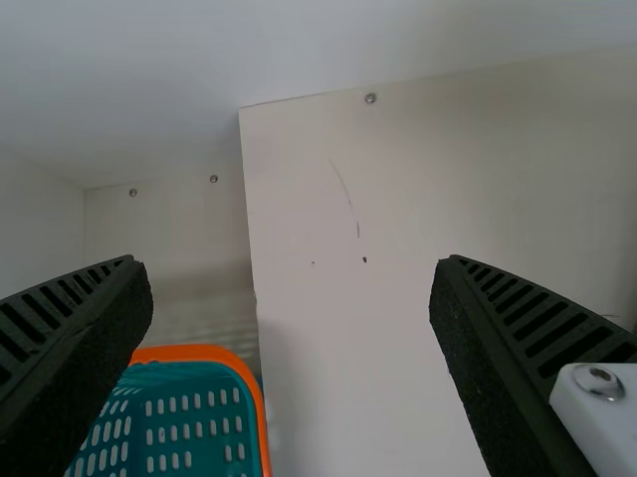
- Depth reading at the point at x=423, y=369, in inches? Roughly is fine. Tell me briefly.
- 16 inches.
- Estimate how far from the lens the teal basket is. Use inches. Roughly is fine. Answer in a sentence.
- The teal basket sits about 17 inches away.
